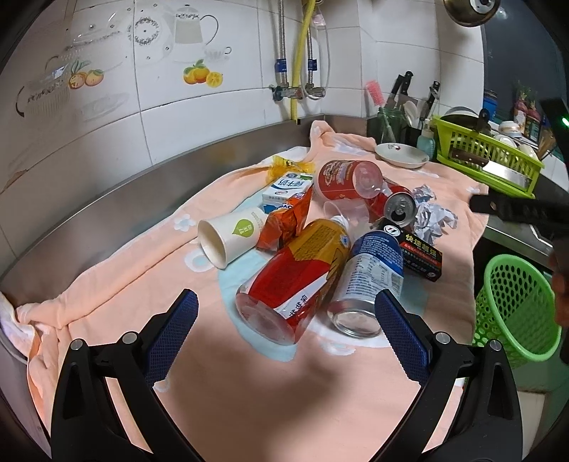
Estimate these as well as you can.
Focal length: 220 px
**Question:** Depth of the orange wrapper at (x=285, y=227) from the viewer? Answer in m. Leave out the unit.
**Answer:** 0.244

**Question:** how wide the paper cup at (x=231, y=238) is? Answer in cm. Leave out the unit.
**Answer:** 5.7

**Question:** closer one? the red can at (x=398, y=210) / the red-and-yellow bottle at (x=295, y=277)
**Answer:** red-and-yellow bottle

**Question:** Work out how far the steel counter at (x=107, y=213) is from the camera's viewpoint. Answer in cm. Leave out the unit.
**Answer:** 27.0

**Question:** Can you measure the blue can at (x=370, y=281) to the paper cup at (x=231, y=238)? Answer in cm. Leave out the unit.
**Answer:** 16.4

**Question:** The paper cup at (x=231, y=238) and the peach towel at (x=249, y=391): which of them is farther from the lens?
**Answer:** paper cup

